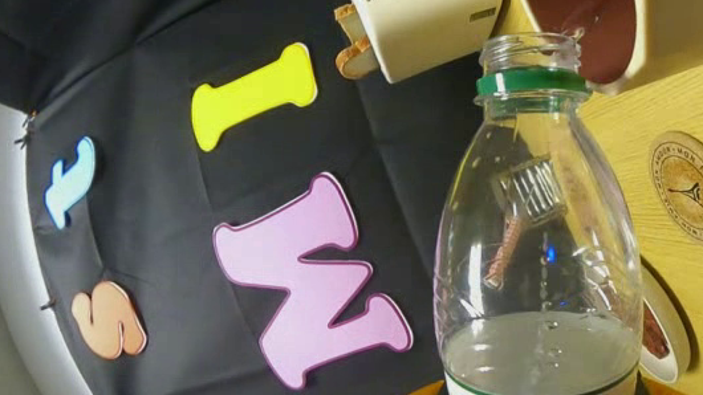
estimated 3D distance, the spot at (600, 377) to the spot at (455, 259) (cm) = 5.1
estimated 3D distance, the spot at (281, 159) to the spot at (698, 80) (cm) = 68.6
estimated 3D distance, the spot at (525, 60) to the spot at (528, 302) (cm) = 7.1
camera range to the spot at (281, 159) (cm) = 78.8
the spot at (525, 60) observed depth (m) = 0.101
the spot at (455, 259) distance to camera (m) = 0.107
